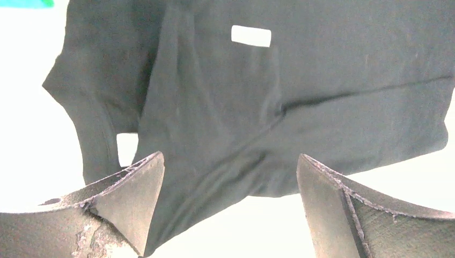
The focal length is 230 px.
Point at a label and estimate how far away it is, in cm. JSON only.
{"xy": [250, 35], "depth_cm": 25.9}
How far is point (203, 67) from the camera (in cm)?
24.7
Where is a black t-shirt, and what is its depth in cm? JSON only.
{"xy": [300, 80], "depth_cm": 30.2}
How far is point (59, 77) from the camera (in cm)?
20.0
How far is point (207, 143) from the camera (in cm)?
27.1
